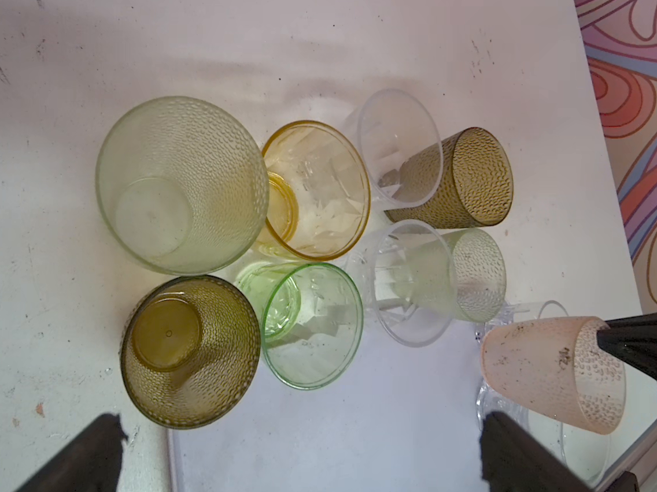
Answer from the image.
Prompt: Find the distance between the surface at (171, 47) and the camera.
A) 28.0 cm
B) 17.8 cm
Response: A) 28.0 cm

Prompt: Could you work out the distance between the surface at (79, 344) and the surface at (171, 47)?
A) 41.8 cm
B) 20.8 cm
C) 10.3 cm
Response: B) 20.8 cm

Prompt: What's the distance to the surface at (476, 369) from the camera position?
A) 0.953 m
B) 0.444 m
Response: B) 0.444 m

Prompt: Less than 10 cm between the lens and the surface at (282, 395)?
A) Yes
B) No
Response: B) No

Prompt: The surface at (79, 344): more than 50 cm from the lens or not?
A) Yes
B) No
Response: B) No

